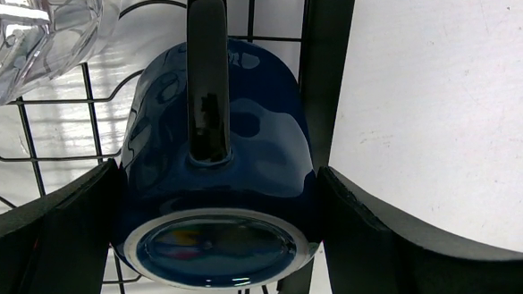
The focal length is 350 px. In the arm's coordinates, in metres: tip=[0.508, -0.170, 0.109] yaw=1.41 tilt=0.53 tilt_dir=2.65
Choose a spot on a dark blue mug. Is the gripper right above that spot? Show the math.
Dark blue mug: at (217, 213)
Going straight down, the gripper lands at: (221, 171)
Offset right in the picture ~ -0.007 m
Offset up in the picture ~ 0.010 m, ignoring height (the point only appears below the landing spot because of the viewpoint)
Picture right, in the arm's axes = (cos(yaw), sin(yaw)) = (cos(1.41), sin(1.41)) = (0.160, 0.987)
Picture up, in the arm's axes = (-sin(yaw), cos(yaw)) = (-0.987, 0.160)
Move = offset right * picture right + offset up * picture up = -0.007 * (0.160, 0.987) + 0.010 * (-0.987, 0.160) = (-0.011, -0.005) m
Target = tip + move = (0.508, -0.170) + (-0.011, -0.005) = (0.497, -0.175) m
Length of the move = sqrt((-0.011)**2 + (-0.005)**2) = 0.012 m
Lined up (within 0.02 m)? 0.012 < 0.02, so yes
